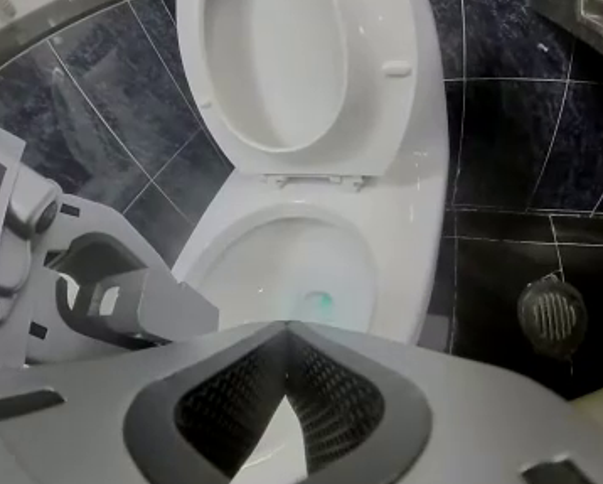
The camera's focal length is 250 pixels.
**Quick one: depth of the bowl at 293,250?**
Close to 20 inches.

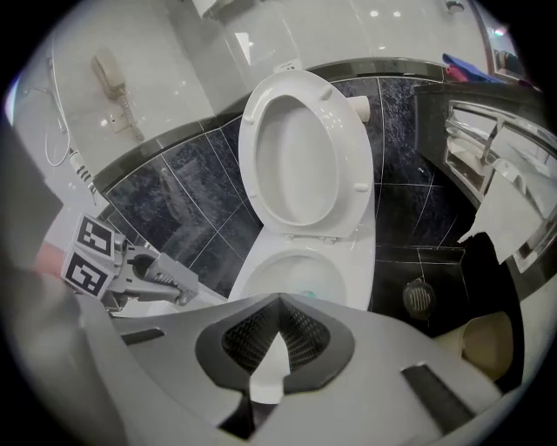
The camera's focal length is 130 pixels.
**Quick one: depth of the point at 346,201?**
Close to 11 inches.

